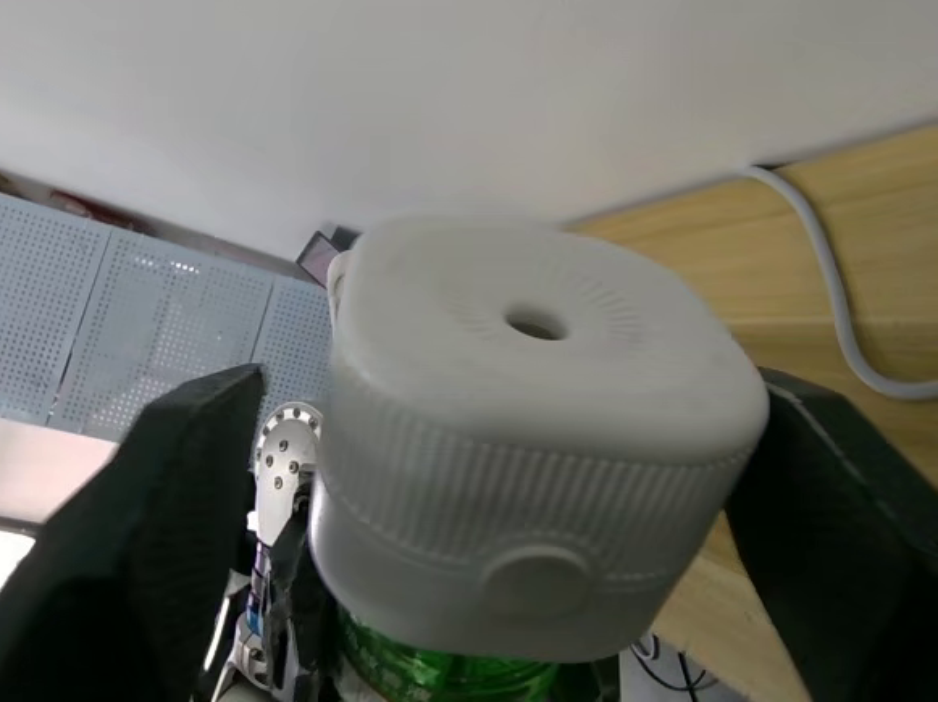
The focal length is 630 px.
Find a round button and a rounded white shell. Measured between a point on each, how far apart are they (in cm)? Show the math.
Round button: at (527, 583), depth ≈ 7.3 cm
Rounded white shell: at (536, 410), depth ≈ 6.6 cm
Difference across the image ≈ 2.1 cm
Depth difference = 7.3 - 6.6 = 0.7 cm
Straight-line distance = √(difference across the image² + depth difference²) = √(2.1² + 0.7²) = 2.2 cm
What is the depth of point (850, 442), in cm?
6.9
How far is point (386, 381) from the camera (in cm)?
6.6
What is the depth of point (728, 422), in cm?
7.0
